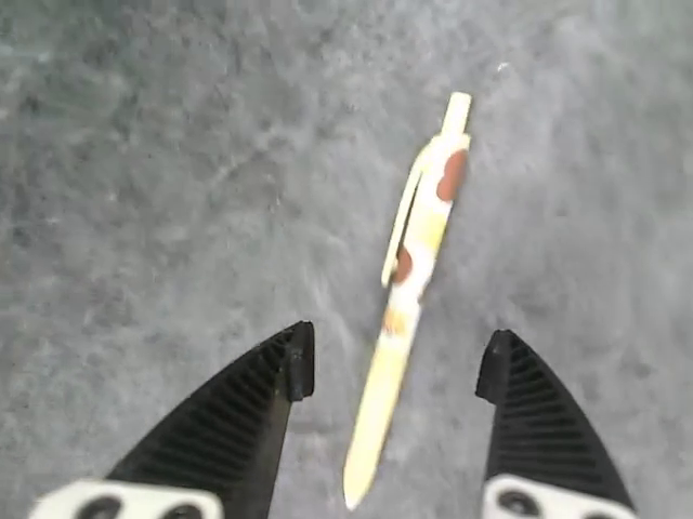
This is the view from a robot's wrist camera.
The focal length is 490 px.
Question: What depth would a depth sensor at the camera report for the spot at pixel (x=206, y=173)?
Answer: I'd estimate 14.3 cm.

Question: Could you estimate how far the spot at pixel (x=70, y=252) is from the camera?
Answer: 14.8 cm from the camera.

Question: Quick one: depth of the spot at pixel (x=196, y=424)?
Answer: It's about 9.0 cm away.

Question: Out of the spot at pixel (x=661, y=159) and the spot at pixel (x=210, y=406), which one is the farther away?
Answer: the spot at pixel (x=661, y=159)

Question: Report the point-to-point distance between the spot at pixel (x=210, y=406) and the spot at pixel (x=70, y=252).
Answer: roughly 8.4 cm

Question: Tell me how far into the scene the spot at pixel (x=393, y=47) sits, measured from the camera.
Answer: Approximately 13.6 cm.

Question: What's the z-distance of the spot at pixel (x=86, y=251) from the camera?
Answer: Maybe 14.8 cm.

